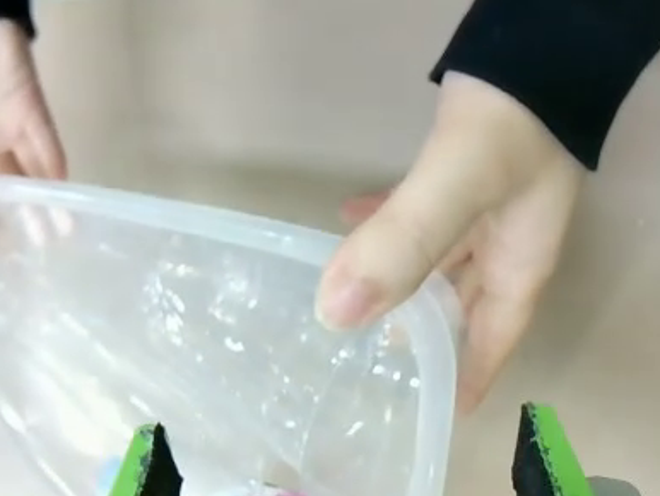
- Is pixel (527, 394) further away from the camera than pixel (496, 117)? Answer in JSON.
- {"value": true}
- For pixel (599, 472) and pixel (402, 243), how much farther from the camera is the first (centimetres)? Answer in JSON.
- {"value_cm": 15.1}
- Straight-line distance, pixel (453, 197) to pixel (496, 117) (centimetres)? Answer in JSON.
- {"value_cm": 3.2}
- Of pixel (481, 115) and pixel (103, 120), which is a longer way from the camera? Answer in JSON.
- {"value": "pixel (103, 120)"}
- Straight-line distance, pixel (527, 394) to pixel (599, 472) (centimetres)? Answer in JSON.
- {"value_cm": 6.6}
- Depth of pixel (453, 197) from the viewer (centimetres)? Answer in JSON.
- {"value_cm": 18.0}
